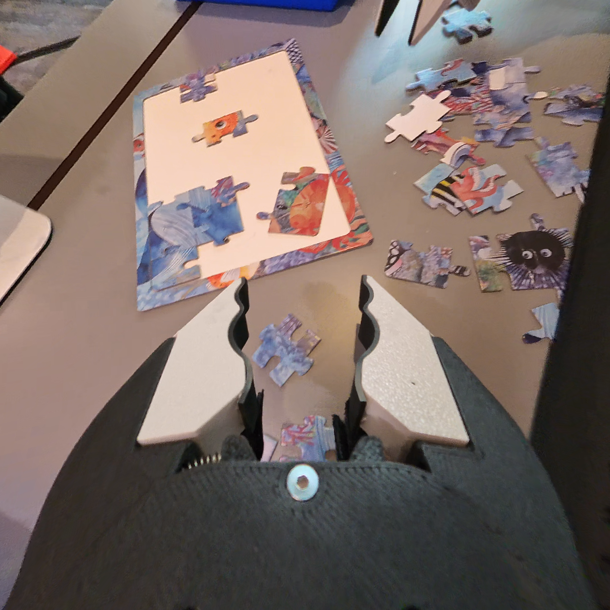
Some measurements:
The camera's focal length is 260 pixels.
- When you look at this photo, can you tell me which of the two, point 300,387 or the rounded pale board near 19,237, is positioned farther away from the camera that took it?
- The rounded pale board near 19,237.
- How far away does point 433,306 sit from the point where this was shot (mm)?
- 192 millimetres.
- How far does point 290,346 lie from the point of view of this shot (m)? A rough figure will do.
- 0.20 metres.
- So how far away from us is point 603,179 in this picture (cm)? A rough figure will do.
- 19 centimetres.
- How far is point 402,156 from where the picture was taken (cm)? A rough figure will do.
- 24 centimetres.
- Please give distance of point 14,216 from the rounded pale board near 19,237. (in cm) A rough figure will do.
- 4 centimetres.
